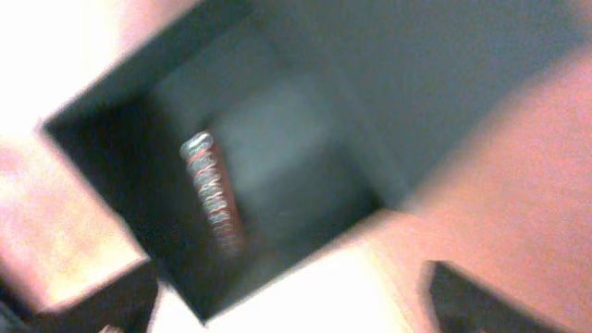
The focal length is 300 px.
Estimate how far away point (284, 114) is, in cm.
27.5
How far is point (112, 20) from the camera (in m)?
0.263
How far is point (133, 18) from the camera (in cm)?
26.2
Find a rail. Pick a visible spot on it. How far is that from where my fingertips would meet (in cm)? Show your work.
Where the fingertips would meet: at (292, 275), depth ≈ 9.5 cm
Rail: at (215, 198), depth ≈ 27.0 cm
Forward = object depth − fingertip depth = 27.0 − 9.5 = 17.5 cm
Right of the fingertips ≈ -7.0 cm
Down from the fingertips ≈ -0.5 cm
Total distance = √(forward² + right² + down²) = √(17.5² + (-7.0)² + (-0.5)²) = 18.9 cm
